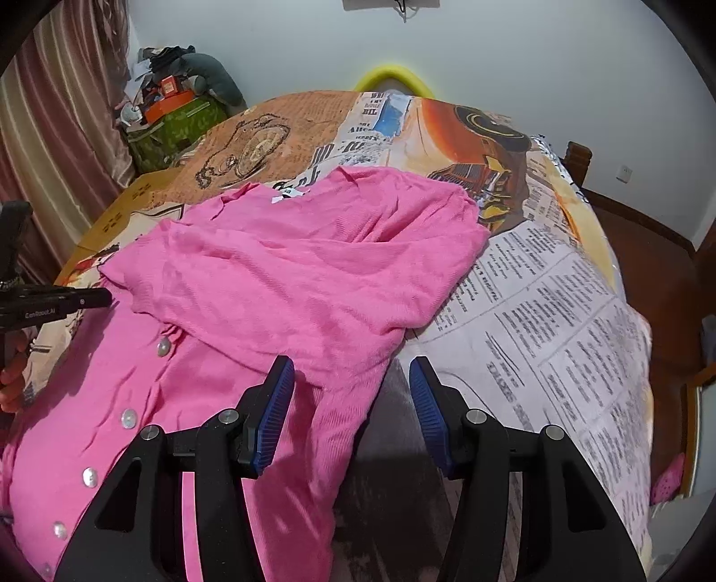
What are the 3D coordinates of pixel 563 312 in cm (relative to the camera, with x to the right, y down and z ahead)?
(12.7, 0.9, 12.7)

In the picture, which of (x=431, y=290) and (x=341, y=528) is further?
(x=431, y=290)

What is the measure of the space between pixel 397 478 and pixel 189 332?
146mm

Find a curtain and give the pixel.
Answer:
(53, 133)

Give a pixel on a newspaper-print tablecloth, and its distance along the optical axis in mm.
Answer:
[559,313], 128 mm

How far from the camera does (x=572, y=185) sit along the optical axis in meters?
0.316

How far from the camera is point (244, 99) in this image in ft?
4.017

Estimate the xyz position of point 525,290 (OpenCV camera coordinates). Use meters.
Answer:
(0.111, -0.005, 0.148)

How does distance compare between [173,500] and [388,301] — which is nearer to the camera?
[173,500]

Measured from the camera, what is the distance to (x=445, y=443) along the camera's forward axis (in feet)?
0.219

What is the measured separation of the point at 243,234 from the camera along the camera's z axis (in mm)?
191

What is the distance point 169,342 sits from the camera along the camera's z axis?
16.2 cm

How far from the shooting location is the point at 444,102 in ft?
1.393

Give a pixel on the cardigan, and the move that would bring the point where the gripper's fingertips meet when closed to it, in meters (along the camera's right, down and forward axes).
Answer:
[290, 278], offset (-0.036, -0.048, 0.035)

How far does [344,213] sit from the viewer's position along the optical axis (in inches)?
8.08

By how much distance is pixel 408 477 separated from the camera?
0.104 metres

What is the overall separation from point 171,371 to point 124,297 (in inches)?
5.59

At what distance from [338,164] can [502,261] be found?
0.210 m

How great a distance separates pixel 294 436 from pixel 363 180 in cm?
19.6

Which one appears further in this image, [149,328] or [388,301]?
[149,328]
